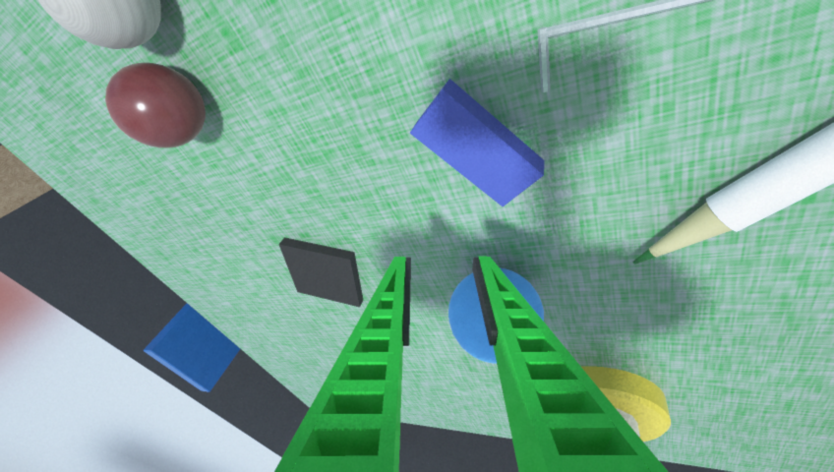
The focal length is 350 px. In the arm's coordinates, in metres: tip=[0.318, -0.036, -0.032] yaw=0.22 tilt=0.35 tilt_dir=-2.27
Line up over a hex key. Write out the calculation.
Hex key: pixel (597, 23)
Where the gripper would land: (469, 175)
Offset right in the image ≈ 0.039 m
Offset up in the image ≈ 0.074 m
Image right, in the arm's axes = (cos(yaw), sin(yaw)) = (cos(0.22), sin(0.22)) = (0.976, 0.218)
Image up, in the arm's axes = (-sin(yaw), cos(yaw)) = (-0.218, 0.976)
Move = offset right × image right + offset up × image up = 0.039 × (0.976, 0.218) + 0.074 × (-0.218, 0.976) = (0.022, 0.081) m
New position = tip + move = (0.318, -0.036) + (0.022, 0.081) = (0.340, 0.045) m
Distance to move = √(0.022² + 0.081²) = 0.084 m
Lined up before the move (within 0.02 m)? 0.084 ≥ 0.02, so no
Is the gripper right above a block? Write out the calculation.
Block: pixel (477, 145)
Where the gripper would land: (469, 175)
Offset right in the image ≈ 0.003 m
Offset up in the image ≈ 0.026 m
Image right, in the arm's axes = (cos(yaw), sin(yaw)) = (cos(0.22), sin(0.22)) = (0.976, 0.218)
Image up, in the arm's axes = (-sin(yaw), cos(yaw)) = (-0.218, 0.976)
Move = offset right × image right + offset up × image up = 0.003 × (0.976, 0.218) + 0.026 × (-0.218, 0.976) = (-0.003, 0.026) m
New position = tip + move = (0.318, -0.036) + (-0.003, 0.026) = (0.315, -0.010) m
Distance to move = √((-0.003)² + 0.026²) = 0.026 m
Lined up (within 0.02 m)? 0.026 ≥ 0.02, so no
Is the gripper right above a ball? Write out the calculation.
Ball: pixel (154, 105)
Where the gripper would land: (469, 175)
Offset right in the image ≈ -0.152 m
Offset up in the image ≈ 0.034 m
Image right, in the arm's axes = (cos(yaw), sin(yaw)) = (cos(0.22), sin(0.22)) = (0.976, 0.218)
Image up, in the arm's axes = (-sin(yaw), cos(yaw)) = (-0.218, 0.976)
Move = offset right × image right + offset up × image up = -0.152 × (0.976, 0.218) + 0.034 × (-0.218, 0.976) = (-0.156, 0.000) m
New position = tip + move = (0.318, -0.036) + (-0.156, 0.000) = (0.162, -0.036) m
Distance to move = √((-0.156)² + 0.000²) = 0.156 m
Lined up (within 0.02 m)? 0.156 ≥ 0.02, so no
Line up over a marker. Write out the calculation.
Marker: pixel (756, 194)
Where the gripper would land: (469, 175)
Offset right in the image ≈ 0.114 m
Offset up in the image ≈ 0.022 m, ignoring height (the point only appears below the landing spot because of the viewpoint)
Image right, in the arm's axes = (cos(yaw), sin(yaw)) = (cos(0.22), sin(0.22)) = (0.976, 0.218)
Image up, in the arm's axes = (-sin(yaw), cos(yaw)) = (-0.218, 0.976)
Move = offset right × image right + offset up × image up = 0.114 × (0.976, 0.218) + 0.022 × (-0.218, 0.976) = (0.106, 0.046) m
New position = tip + move = (0.318, -0.036) + (0.106, 0.046) = (0.424, 0.010) m
Distance to move = √(0.106² + 0.046²) = 0.116 m
Lined up before the move (within 0.02 m)? 0.116 ≥ 0.02, so no
